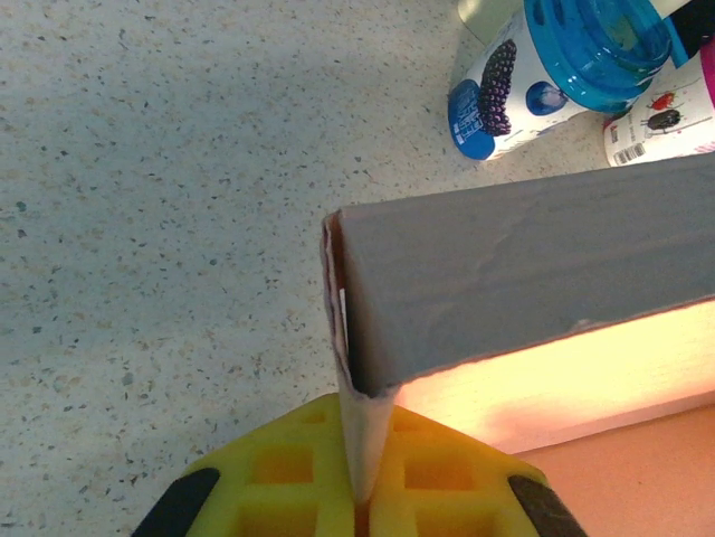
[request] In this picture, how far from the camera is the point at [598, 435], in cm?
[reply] approximately 16.8 cm
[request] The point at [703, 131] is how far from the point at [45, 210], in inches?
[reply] approximately 16.8 in
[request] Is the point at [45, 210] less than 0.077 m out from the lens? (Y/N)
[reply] N
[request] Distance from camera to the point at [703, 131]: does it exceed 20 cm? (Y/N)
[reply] Y
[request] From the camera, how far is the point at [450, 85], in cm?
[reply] approximately 32.5 cm
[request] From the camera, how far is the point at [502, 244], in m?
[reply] approximately 0.068 m
